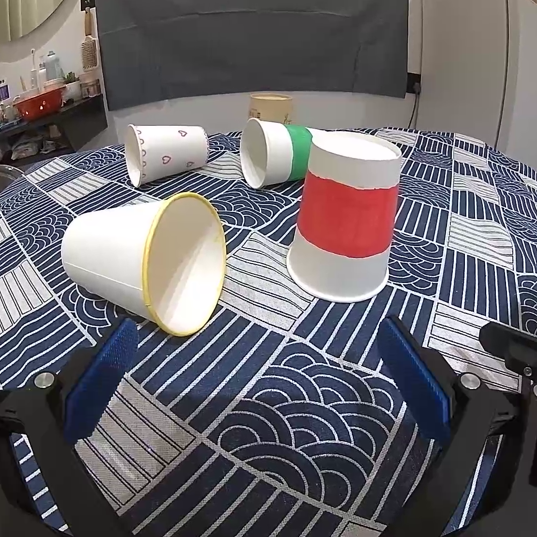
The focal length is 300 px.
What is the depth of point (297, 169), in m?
0.298
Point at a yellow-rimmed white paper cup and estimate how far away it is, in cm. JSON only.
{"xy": [183, 261], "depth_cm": 17.6}
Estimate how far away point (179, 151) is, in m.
0.323
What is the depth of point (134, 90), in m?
0.929
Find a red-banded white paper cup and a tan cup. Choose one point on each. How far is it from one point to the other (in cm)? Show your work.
Red-banded white paper cup: pixel (341, 245), depth ≈ 16.4 cm
Tan cup: pixel (274, 108), depth ≈ 32.3 cm
Offset across the image ≈ 15.4 cm
Depth offset = 32.3 - 16.4 = 15.9 cm
Distance = √(offset across the image² + depth offset²) = √(15.4² + 15.9²) = 22.1 cm
